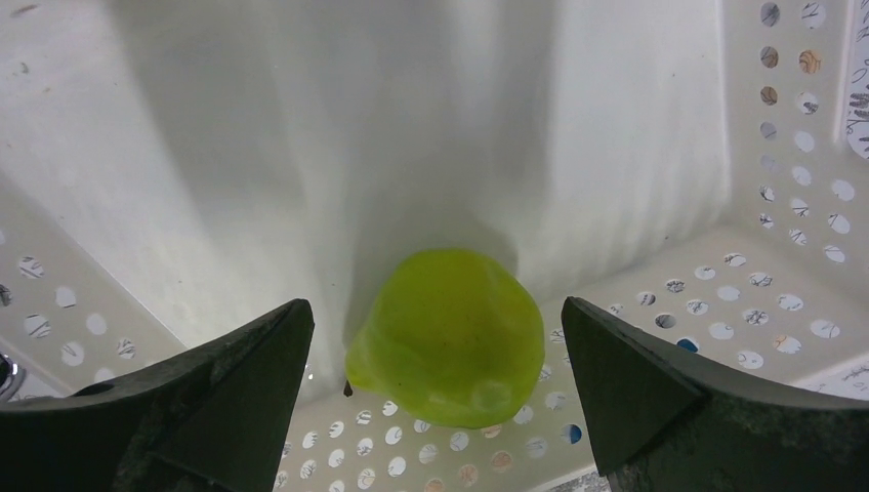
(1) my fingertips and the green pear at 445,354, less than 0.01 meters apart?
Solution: no
